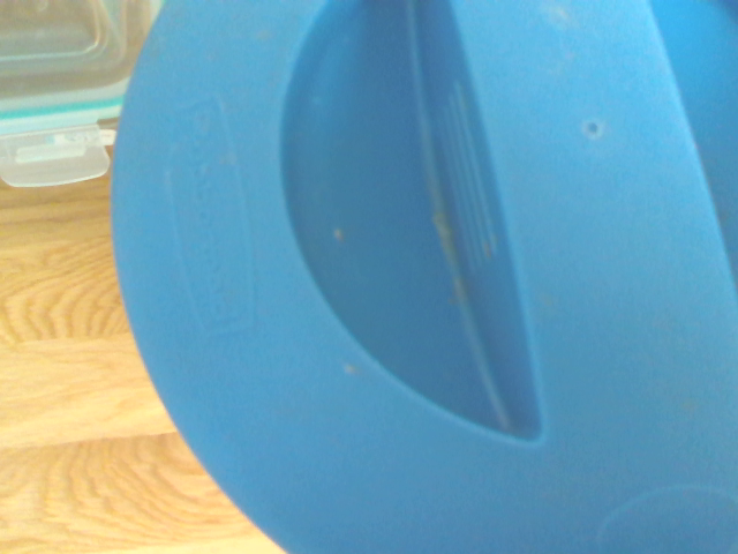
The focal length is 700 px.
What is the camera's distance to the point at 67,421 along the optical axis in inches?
13.32

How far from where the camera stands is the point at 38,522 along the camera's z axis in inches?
12.86

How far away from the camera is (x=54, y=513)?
328mm

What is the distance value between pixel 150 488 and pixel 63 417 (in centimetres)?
5.4

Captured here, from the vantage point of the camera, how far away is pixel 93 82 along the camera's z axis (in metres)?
0.314

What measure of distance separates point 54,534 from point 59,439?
43 mm

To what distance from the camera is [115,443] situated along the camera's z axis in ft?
1.106

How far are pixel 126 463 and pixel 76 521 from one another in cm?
3.3

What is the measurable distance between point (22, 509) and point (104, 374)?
0.070 metres

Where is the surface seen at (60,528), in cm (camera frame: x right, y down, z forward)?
(-14.4, 11.9, 32.7)

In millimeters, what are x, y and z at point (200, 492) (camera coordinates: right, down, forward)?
(-81, 105, 334)

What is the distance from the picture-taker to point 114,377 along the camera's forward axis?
34.5 cm

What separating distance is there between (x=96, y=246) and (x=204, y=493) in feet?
0.445

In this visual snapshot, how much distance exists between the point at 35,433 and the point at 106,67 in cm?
17.5

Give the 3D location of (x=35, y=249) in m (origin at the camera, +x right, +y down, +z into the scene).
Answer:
(-0.170, -0.011, 0.358)

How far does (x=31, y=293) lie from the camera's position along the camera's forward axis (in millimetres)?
352

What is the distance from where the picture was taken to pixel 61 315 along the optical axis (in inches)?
13.80

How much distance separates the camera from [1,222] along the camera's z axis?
0.360 metres
